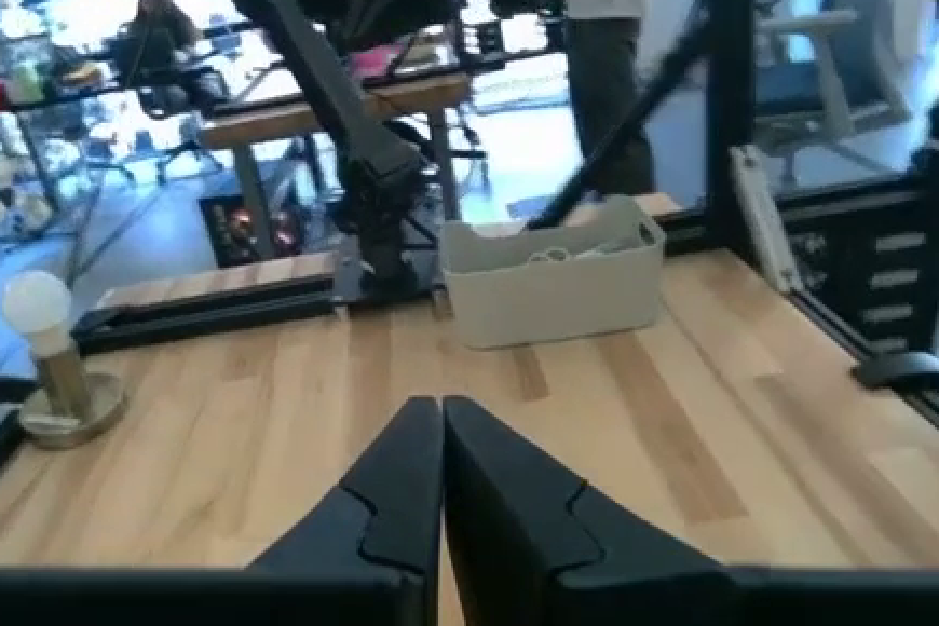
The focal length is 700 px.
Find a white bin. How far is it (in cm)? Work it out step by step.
Location: (529, 301)
Edge pixels: (448, 290), (661, 257)
Apparent span = √((661 - 448)² + (290 - 257)²) = 216 px
Real span ≈ 18.4 cm
Distance = focal length · real span / apparent span = 700 · 18.4 / 216 = 59.6 cm
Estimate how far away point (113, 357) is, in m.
0.789
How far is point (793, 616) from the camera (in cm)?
3.5
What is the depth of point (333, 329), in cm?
75.1
